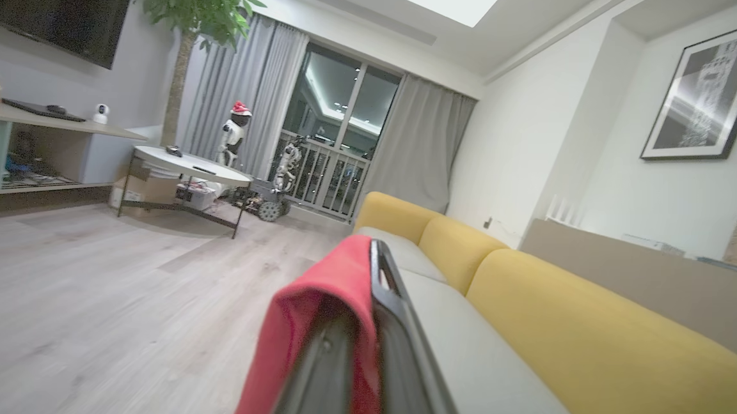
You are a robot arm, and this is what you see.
**Question:** hey which is further back, pixel (130, 294) or the round table at (185, 164)
**Answer:** the round table at (185, 164)

**Question:** Can you tell how far pixel (123, 138) is from the camera? Round it. Don't use digits.
**Answer:** two hundred eight centimetres

**Question:** how much deeper in the frame is pixel (9, 41) than pixel (722, 201)
Round it. Don't use digits.
**Answer:** twenty-four centimetres

**Question:** Range to pixel (494, 370)? Round it. Don't use digits.
**Answer:** ninety-six centimetres

**Question:** Going by depth from the camera, is pixel (182, 381) the nearer one relative to pixel (161, 2)?
**Answer:** yes

